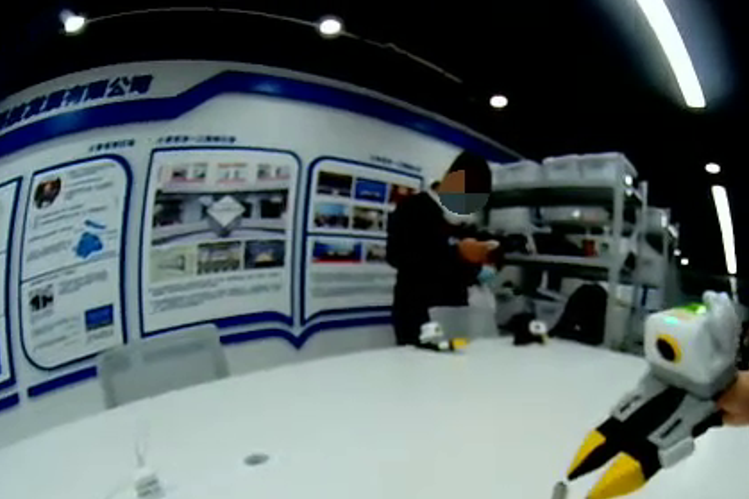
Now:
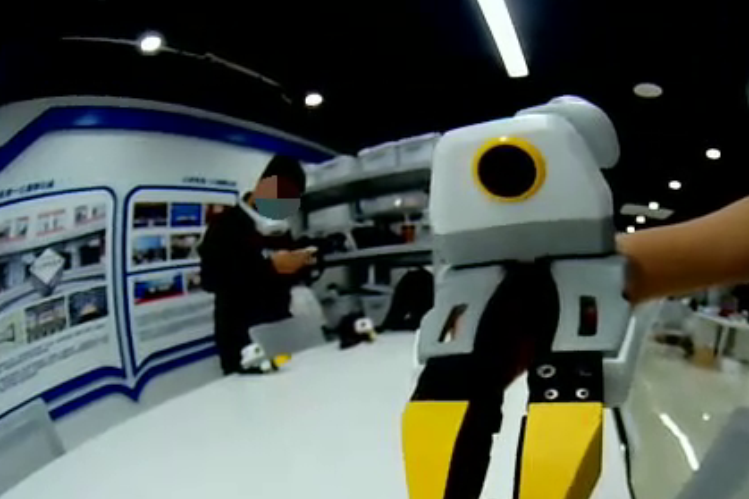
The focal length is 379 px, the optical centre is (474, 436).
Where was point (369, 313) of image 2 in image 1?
[541, 317]
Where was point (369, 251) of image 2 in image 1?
[546, 257]
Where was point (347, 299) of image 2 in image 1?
[521, 299]
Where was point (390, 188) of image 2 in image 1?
[571, 199]
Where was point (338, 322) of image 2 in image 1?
[510, 319]
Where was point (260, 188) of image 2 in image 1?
[447, 180]
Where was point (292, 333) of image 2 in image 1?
[468, 320]
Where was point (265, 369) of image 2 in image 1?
[442, 348]
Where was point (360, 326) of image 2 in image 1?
[534, 328]
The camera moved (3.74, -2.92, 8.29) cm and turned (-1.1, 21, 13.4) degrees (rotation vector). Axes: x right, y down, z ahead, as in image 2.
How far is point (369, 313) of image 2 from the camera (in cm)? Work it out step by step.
Match in image 1: (541, 317)
Lens distortion: too large to triangulate
Estimated depth ≈ 248.0 cm
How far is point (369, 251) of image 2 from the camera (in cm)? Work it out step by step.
Match in image 1: (546, 257)
Lens distortion: too large to triangulate
Estimated depth ≈ 210.3 cm
